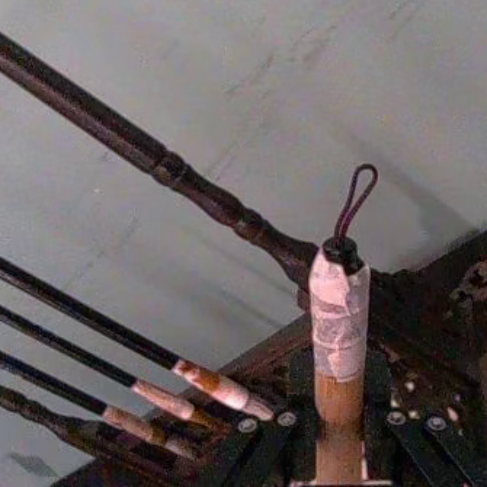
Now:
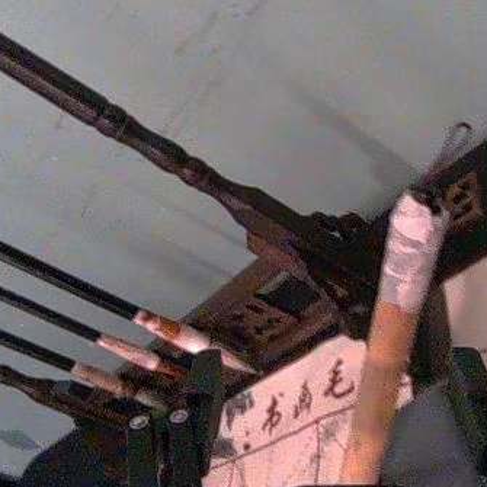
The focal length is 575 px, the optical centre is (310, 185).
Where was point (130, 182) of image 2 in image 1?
[171, 219]
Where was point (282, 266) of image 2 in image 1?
hidden
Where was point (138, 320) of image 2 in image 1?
[177, 370]
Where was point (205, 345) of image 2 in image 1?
[244, 399]
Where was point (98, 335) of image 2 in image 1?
[133, 380]
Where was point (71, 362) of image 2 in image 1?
[103, 405]
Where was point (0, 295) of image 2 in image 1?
[38, 336]
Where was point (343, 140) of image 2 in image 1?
[393, 189]
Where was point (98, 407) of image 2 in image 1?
[125, 451]
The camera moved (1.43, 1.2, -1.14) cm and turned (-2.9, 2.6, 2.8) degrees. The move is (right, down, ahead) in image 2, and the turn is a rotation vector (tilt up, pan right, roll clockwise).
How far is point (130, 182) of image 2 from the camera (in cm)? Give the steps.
Same point in image 1: (171, 219)
Lens distortion: small
Without the rotation = (171, 219) rotated by (2.9, -2.6, -2.8) degrees = (145, 198)
Shift in y = 198 − 182 = 16 px
Pixels from centre = 198 − 185 = 13 px
Depth = (focal length × move down − pixels from centre × move ahead) ÷ shift = (575 × 1.2 − 13 × (-1.14)) ÷ 16 = (690 − (-14.82)) ÷ 16 = 704.82 ÷ 16 = 44.1 cm
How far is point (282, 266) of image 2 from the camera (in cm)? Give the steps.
Same point in image 1: hidden, so can't triangulate
Depth by eye ≈ 28.0 cm
